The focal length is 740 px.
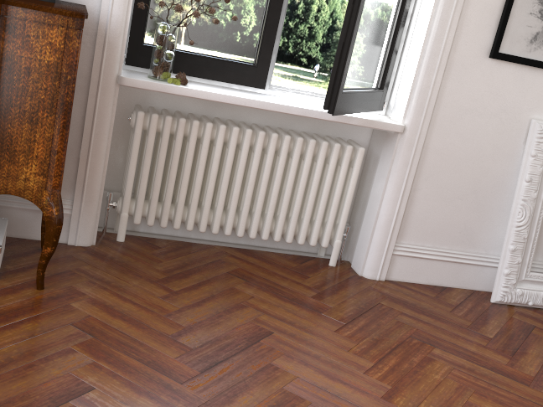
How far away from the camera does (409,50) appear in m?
4.12

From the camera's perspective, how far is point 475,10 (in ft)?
13.1

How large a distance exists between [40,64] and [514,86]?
8.47ft

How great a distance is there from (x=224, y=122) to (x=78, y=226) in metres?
1.04

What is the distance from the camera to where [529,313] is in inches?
171

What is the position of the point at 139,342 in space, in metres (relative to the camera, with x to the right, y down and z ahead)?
(-0.53, 0.56, 2.96)

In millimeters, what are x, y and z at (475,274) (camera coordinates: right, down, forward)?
(1217, 425, 4503)

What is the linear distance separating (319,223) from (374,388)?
4.63 ft

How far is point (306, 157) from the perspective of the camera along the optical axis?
414 cm

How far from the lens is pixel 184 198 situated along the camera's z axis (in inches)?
159

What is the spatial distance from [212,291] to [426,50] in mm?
1696

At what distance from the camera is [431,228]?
4.34 metres

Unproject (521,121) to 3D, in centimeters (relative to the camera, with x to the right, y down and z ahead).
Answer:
(140, -46, 427)

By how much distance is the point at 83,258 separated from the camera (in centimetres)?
367

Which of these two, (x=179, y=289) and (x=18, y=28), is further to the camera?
(x=179, y=289)

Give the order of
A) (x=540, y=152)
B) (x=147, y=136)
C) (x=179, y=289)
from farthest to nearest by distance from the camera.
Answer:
(x=540, y=152) > (x=147, y=136) > (x=179, y=289)

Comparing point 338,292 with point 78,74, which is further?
point 338,292

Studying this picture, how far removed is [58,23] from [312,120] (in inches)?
72.3

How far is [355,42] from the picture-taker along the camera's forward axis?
367 cm

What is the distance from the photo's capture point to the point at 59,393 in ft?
8.15

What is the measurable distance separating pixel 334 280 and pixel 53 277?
157cm

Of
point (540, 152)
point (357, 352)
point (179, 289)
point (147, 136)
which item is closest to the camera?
point (357, 352)

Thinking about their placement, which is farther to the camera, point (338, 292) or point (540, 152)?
point (540, 152)
